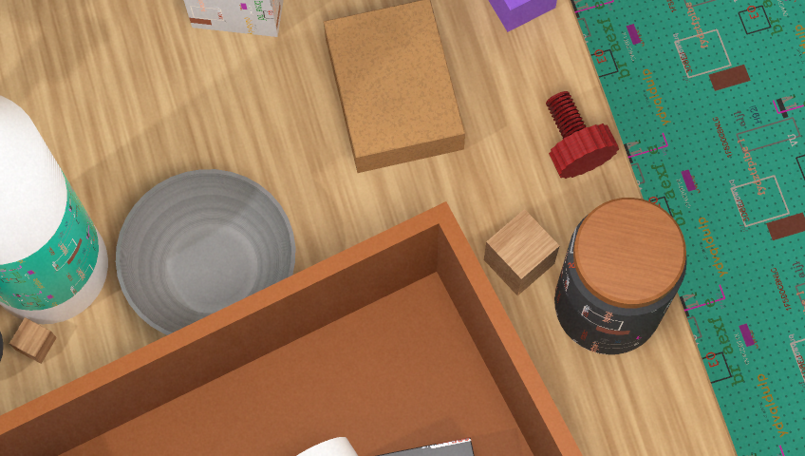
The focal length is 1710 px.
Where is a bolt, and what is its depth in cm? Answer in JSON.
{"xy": [578, 140], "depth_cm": 122.5}
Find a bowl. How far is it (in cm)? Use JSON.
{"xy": [201, 247], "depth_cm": 124.9}
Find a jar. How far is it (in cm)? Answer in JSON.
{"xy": [620, 275], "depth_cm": 110.1}
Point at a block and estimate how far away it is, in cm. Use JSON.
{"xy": [520, 252], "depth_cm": 120.2}
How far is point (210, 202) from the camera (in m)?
1.25
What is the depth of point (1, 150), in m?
1.00
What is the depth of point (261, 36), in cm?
130.2
